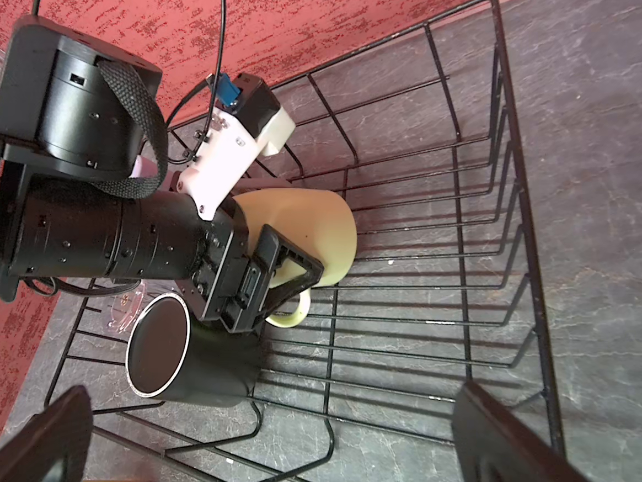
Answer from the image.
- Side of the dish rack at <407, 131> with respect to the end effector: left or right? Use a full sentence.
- Relative to the gripper, the dish rack at <407, 131> is on the right.
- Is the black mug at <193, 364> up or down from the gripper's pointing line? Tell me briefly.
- Move the gripper down.
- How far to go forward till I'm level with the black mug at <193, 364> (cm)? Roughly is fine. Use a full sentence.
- The forward distance from the fingertips along the gripper's pointing direction to the black mug at <193, 364> is 15 cm.
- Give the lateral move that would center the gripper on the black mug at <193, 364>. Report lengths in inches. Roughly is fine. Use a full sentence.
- Laterally, the black mug at <193, 364> lies away from the gripper tips by 2 in left.
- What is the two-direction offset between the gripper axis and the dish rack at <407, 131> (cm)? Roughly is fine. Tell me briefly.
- The gripper should go 15 cm right and 4 cm down.
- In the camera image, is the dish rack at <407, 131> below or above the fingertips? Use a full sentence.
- The dish rack at <407, 131> appears above the fingertips in the camera image.
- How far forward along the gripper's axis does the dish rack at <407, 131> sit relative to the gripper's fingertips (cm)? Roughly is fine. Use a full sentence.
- The remaining forward travel before the fingers are even with the dish rack at <407, 131> is 34 cm.
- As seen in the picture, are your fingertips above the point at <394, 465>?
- Yes.
